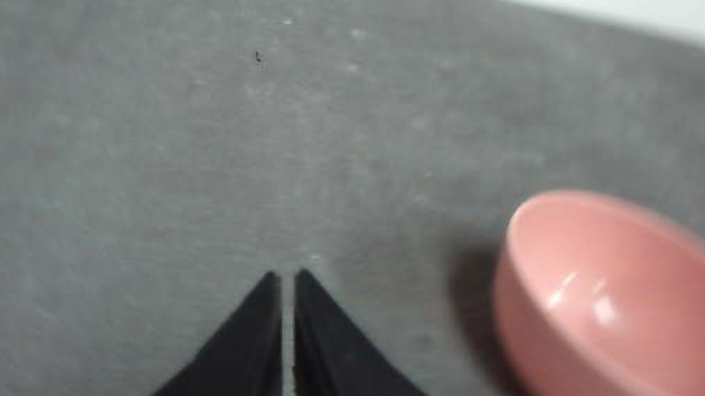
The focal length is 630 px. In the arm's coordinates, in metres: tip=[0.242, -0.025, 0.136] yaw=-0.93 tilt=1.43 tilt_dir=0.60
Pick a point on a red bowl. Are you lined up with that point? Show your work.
Red bowl: at (614, 319)
Where the gripper would land if lowered vertically: below the picture
Offset right in the picture ≈ 0.186 m
Offset up in the picture ≈ 0.132 m
Picture right, in the arm's axes = (cos(yaw), sin(yaw)) = (cos(-0.93), sin(-0.93)) = (0.598, -0.802)
Picture up, in the arm's axes = (-sin(yaw), cos(yaw)) = (0.802, 0.598)
Move = offset right × picture right + offset up × picture up = 0.186 × (0.598, -0.802) + 0.132 × (0.802, 0.598) = (0.217, -0.070) m
Target = tip + move = (0.242, -0.025) + (0.217, -0.070) = (0.459, -0.095) m
Length of the move = √(0.217² + (-0.070)²) = 0.228 m
Lined up (within 0.02 m)? 0.228 ≥ 0.02, so no
